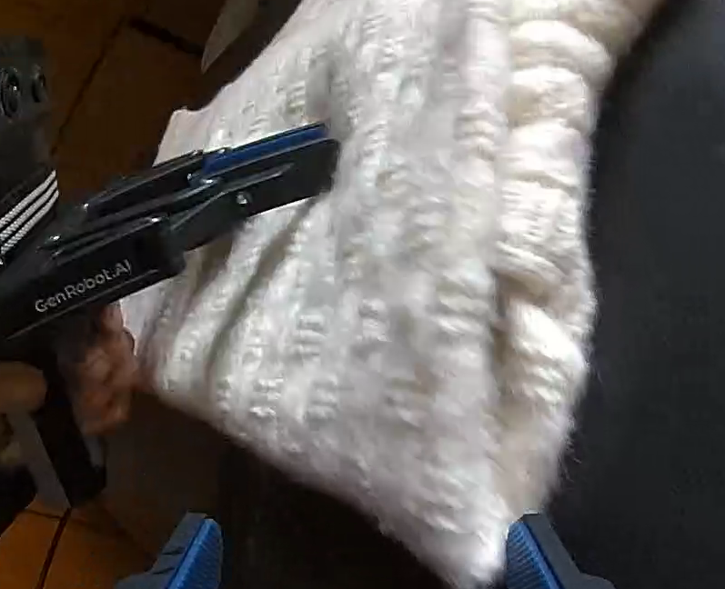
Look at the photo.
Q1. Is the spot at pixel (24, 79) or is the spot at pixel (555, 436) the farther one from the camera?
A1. The spot at pixel (24, 79) is deeper.

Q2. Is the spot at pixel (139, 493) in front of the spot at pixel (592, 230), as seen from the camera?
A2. No

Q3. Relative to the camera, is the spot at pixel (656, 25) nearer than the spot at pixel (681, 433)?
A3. No

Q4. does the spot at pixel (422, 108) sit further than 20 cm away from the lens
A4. No

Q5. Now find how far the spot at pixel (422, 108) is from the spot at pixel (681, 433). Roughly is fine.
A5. My estimate is 11 cm.

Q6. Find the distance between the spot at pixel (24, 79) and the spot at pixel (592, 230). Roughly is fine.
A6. Around 20 cm, point to point.

